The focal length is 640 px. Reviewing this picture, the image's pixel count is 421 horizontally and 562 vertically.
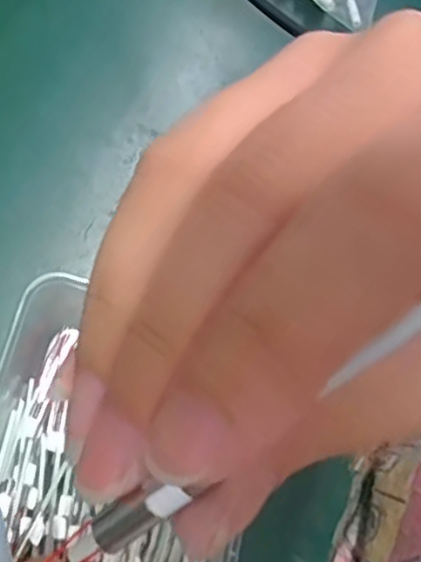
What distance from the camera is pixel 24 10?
0.361 metres

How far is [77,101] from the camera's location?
357 mm

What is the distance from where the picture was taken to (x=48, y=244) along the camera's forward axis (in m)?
0.334

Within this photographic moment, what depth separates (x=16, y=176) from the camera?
13.31 inches

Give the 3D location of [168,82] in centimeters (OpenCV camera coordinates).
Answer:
(-2.5, -12.0, 37.2)

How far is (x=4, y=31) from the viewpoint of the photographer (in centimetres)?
35.5

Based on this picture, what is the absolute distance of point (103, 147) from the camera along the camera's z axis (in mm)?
353

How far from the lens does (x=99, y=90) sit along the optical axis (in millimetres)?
362

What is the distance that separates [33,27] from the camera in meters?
0.359

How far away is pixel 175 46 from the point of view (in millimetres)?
378
